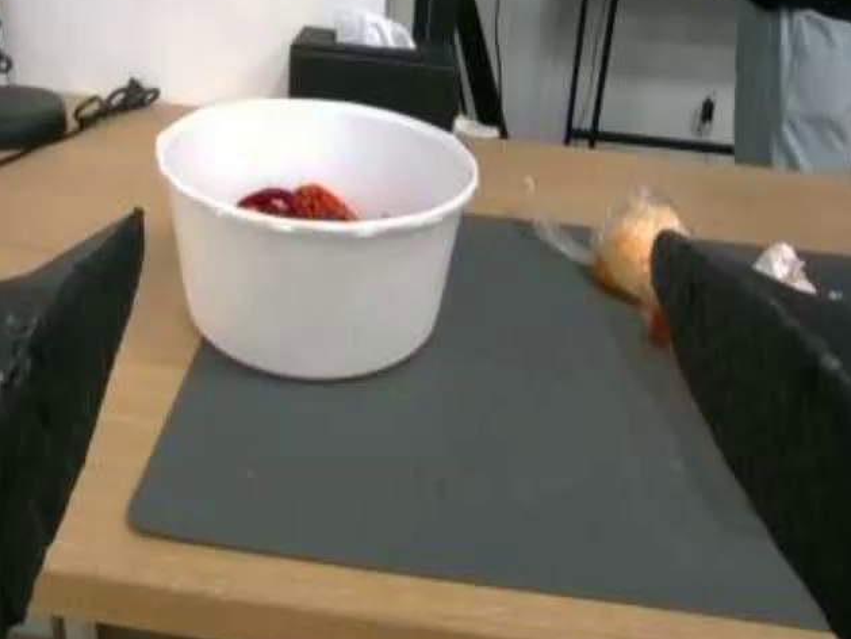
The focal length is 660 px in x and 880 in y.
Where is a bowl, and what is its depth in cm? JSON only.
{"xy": [319, 238], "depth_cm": 38.1}
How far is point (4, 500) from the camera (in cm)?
8.3
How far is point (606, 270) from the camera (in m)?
0.55
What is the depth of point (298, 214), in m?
0.55
